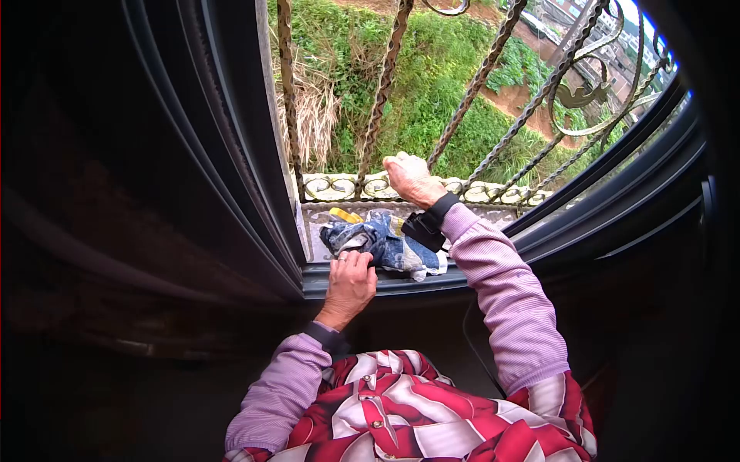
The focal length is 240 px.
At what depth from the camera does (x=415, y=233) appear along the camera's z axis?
13.94 inches

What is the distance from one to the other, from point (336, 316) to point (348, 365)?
4.70 inches

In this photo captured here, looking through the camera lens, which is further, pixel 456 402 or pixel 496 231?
pixel 496 231

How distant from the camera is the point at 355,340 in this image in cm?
123.2

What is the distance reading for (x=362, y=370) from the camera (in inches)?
14.37

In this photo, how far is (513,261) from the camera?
256mm

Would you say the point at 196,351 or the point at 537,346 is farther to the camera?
the point at 196,351

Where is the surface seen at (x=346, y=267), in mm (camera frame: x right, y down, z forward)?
(-18, 49, 386)

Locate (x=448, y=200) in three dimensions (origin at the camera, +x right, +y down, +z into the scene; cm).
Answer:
(12.9, -5.2, 31.6)

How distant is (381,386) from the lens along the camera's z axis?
29.0 centimetres

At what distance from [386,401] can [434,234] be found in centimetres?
24.4

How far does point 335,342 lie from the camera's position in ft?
1.149

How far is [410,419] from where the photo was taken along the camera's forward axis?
0.183 metres

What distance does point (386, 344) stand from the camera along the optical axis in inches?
45.31

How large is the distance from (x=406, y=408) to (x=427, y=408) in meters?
0.024

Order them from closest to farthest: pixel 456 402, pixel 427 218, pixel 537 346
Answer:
pixel 537 346 < pixel 456 402 < pixel 427 218

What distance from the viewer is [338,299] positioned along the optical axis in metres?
0.371

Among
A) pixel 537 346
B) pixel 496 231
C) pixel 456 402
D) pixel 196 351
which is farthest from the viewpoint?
pixel 196 351

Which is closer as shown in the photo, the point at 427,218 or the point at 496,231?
the point at 496,231

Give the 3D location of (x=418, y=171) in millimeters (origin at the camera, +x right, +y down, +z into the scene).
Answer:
(97, -103, 352)

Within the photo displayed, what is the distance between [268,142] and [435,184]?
0.264 m

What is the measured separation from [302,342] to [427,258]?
301mm

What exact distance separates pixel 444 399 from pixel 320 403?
5.89 inches
